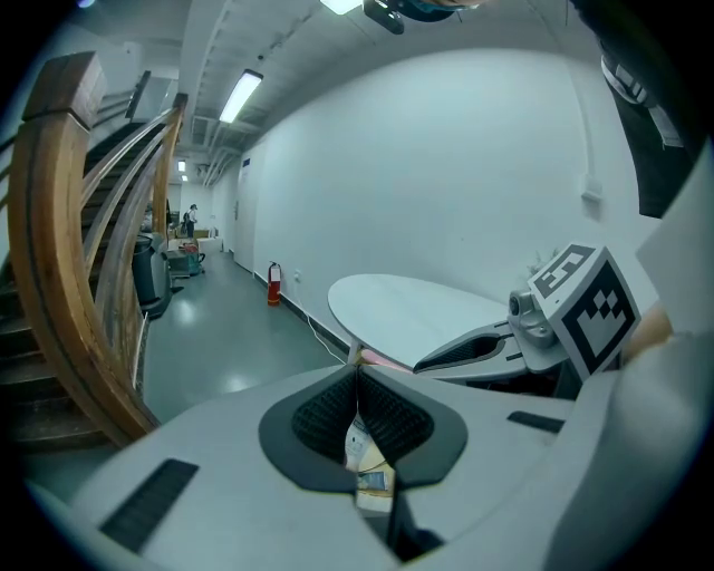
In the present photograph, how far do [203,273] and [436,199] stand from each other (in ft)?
10.56

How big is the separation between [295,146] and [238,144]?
260.7 centimetres

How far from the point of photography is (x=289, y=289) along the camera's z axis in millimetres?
1721

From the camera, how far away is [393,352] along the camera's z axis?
0.25 meters

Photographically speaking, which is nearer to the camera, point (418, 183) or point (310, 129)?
point (418, 183)

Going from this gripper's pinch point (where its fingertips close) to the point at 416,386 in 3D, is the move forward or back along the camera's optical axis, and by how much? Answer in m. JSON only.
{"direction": "back", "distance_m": 0.038}

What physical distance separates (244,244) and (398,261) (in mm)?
2708

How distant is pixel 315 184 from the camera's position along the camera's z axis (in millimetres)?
1268

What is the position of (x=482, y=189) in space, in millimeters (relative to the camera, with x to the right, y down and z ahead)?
(557, -402, 584)

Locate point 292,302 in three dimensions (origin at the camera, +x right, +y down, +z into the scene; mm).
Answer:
(-654, 232, 1700)

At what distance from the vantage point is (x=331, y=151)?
3.646 ft

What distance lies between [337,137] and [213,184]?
4884mm

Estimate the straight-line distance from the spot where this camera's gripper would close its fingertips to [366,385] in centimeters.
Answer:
2.0

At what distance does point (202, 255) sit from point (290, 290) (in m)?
2.07

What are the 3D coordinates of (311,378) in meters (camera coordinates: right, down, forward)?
(-0.024, 0.055, 0.085)

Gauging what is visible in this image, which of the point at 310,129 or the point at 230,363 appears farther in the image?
the point at 310,129

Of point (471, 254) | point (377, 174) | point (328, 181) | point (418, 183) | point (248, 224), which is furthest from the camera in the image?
point (248, 224)

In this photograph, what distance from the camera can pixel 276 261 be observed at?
6.037 ft

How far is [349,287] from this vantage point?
1.610 ft

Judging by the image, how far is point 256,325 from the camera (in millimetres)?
1418

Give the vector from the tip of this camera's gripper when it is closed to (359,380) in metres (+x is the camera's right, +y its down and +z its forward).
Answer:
(-0.005, 0.011, -0.010)

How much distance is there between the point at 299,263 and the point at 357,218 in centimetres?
76.2

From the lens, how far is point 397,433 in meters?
0.06

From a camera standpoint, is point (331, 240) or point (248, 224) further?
point (248, 224)

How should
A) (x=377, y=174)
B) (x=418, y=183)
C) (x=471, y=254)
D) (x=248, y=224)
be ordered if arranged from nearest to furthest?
1. (x=471, y=254)
2. (x=418, y=183)
3. (x=377, y=174)
4. (x=248, y=224)

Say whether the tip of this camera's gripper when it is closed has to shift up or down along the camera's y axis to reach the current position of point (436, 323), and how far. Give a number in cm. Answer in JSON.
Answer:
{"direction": "down", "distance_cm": 4.6}

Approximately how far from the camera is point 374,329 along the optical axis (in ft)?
0.99
